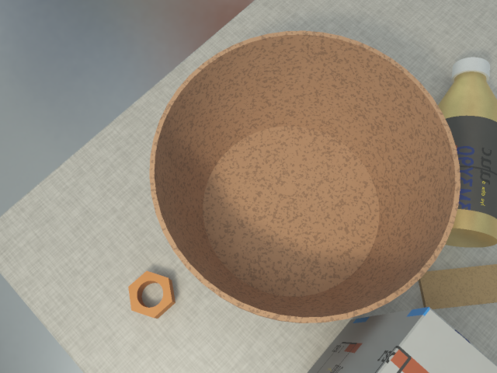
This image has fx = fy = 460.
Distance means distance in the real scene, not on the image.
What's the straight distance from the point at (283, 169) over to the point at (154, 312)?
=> 162 mm
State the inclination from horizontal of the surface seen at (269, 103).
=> 73°
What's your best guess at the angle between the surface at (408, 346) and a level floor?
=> 1°
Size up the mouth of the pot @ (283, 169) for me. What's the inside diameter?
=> 192 mm
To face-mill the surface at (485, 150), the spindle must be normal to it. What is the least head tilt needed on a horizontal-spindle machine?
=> 79°
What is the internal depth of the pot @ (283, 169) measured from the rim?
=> 107 mm
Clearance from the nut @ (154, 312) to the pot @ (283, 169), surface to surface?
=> 32 mm
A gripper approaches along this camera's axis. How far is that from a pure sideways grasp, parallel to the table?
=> 72°
